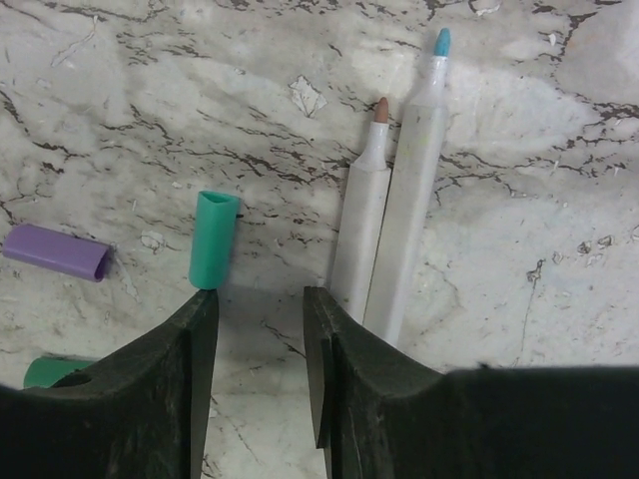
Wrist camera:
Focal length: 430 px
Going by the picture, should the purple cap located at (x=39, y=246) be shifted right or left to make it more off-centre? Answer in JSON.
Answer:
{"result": "left"}
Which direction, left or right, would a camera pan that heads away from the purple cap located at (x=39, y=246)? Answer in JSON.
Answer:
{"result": "right"}
